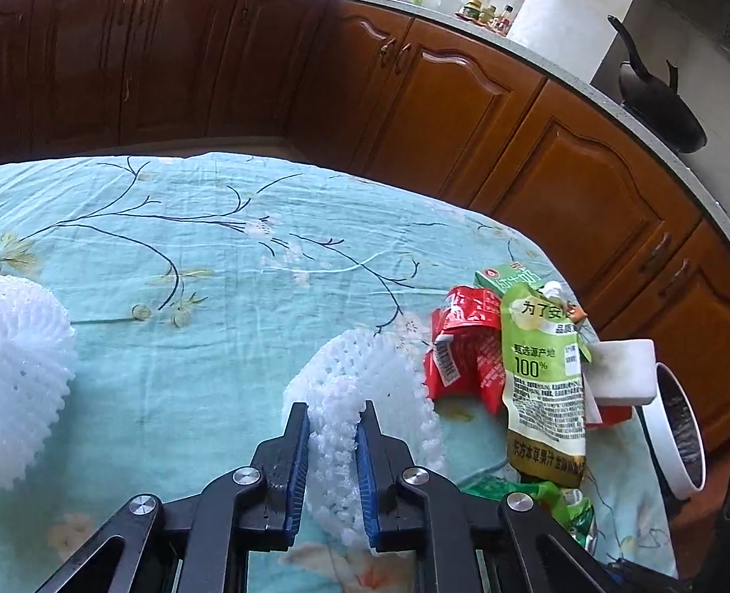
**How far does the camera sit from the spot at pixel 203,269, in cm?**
18.2 centimeters

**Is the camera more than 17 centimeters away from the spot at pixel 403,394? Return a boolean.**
false

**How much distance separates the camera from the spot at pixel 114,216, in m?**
0.179 meters

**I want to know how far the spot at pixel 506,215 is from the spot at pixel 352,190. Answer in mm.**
591 millimeters

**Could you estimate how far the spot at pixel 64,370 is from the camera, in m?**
0.096 meters

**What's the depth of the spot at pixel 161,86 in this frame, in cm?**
86.6 centimeters

